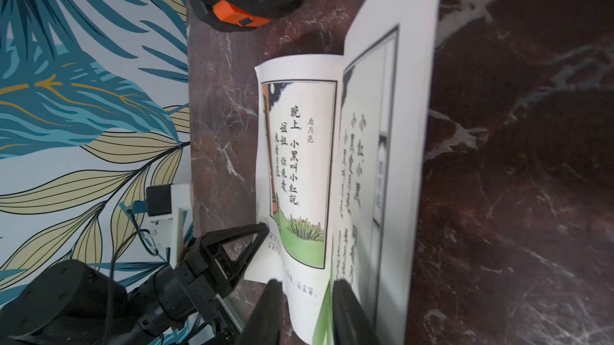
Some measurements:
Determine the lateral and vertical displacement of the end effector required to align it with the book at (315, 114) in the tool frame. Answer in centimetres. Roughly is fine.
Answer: right by 1, up by 3
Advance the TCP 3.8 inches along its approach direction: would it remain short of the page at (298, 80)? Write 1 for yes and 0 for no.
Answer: 1
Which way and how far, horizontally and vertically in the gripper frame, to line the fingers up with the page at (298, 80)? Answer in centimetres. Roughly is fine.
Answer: left by 1, up by 5
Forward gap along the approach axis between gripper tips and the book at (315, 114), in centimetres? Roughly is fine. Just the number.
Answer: 13
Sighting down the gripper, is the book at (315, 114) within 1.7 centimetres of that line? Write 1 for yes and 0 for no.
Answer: 0
